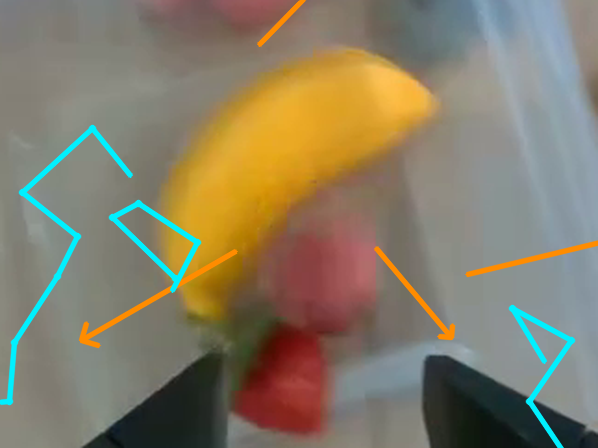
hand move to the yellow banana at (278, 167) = left by 1cm, up by 3cm, forward by 7cm
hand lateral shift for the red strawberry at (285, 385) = left by 1cm
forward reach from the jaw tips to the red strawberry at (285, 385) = 5cm
